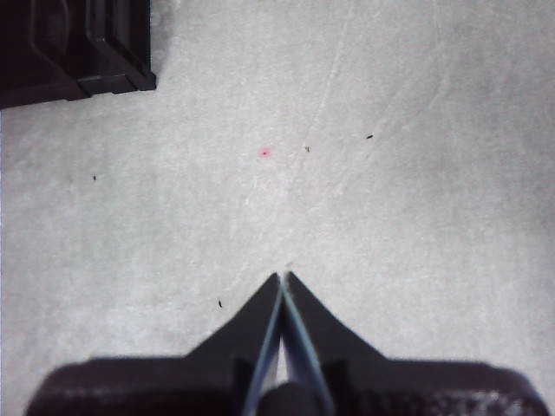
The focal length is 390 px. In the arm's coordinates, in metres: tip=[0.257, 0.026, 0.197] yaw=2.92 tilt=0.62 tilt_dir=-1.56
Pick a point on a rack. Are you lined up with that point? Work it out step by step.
Rack: pixel (70, 42)
Spot straight below the gripper: (319, 290)
Gap right in the image ≈ -0.231 m
Gap up in the image ≈ 0.230 m
Image right, in the arm's axes = (cos(yaw), sin(yaw)) = (cos(2.92), sin(2.92)) = (-0.976, 0.220)
Image up, in the arm's axes = (-sin(yaw), cos(yaw)) = (-0.220, -0.976)
Move = gap right × image right + gap up × image up = -0.231 × (-0.976, 0.220) + 0.230 × (-0.220, -0.976) = (0.175, -0.275) m
New position = tip + move = (0.257, 0.026) + (0.175, -0.275) = (0.432, -0.249) m
Length of the move = √(0.175² + (-0.275)²) = 0.326 m
Lined up (within 0.02 m)? 0.326 ≥ 0.02, so no
